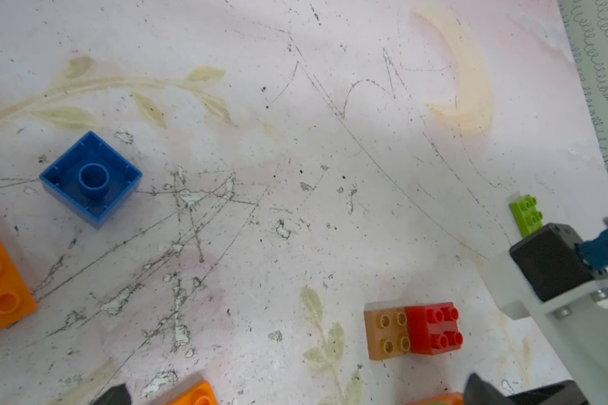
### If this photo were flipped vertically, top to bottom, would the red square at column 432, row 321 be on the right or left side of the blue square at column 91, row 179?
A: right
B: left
A

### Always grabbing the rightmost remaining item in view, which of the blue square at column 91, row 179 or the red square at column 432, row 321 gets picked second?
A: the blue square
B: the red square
A

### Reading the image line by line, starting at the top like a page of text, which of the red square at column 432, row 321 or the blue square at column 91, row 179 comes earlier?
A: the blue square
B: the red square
A

